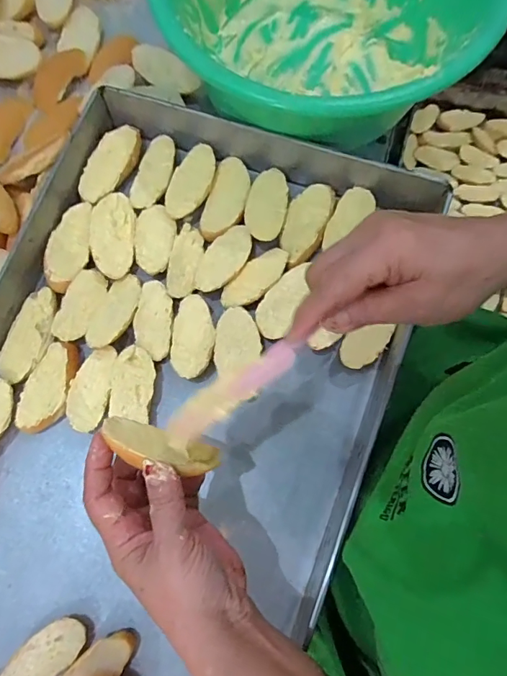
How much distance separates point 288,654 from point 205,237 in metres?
0.361

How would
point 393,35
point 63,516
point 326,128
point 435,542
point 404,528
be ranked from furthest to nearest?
1. point 393,35
2. point 326,128
3. point 63,516
4. point 404,528
5. point 435,542

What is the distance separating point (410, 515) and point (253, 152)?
1.210ft

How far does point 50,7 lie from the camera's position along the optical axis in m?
0.535

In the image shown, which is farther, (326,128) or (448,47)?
(448,47)

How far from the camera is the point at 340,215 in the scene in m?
0.447

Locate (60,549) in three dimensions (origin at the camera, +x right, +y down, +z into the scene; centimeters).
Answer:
(-17.5, 19.3, 36.1)

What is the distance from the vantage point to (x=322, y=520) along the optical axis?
1.225 ft

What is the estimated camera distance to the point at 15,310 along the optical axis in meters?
0.417

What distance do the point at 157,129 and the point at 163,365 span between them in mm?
255

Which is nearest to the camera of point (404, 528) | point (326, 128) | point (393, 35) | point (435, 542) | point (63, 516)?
point (435, 542)

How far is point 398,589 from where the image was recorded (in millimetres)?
215

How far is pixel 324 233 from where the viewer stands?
17.43 inches

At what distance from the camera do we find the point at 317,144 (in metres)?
0.433

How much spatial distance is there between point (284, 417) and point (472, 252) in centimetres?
21.9

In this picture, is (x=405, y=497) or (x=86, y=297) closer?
(x=405, y=497)

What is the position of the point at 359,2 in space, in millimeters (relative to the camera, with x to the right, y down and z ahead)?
(116, -375, 546)

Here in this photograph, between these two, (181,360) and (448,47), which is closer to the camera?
(181,360)

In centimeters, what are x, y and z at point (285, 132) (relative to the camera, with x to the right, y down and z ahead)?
(2.8, -18.8, 42.8)

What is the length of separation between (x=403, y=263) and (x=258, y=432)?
8.57 inches

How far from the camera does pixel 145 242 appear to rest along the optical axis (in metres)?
0.436

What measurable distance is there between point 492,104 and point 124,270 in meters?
0.895

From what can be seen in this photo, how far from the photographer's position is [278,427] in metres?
0.401
